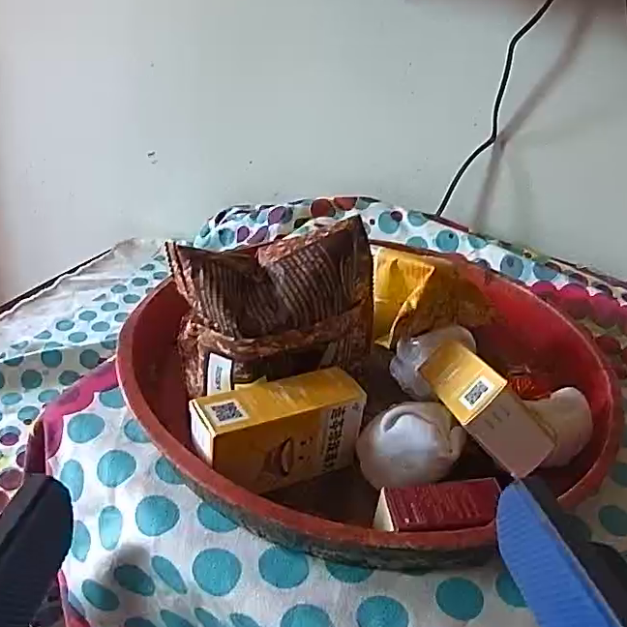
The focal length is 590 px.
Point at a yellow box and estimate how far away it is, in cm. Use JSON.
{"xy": [284, 428], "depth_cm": 28.7}
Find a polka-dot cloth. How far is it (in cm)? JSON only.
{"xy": [343, 621], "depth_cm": 23.8}
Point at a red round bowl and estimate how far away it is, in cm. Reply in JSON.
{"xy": [589, 365], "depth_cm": 37.6}
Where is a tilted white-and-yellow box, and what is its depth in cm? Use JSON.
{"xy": [488, 408], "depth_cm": 26.8}
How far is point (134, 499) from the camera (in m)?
0.294
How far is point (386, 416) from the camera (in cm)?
29.1
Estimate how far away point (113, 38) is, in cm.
80.4
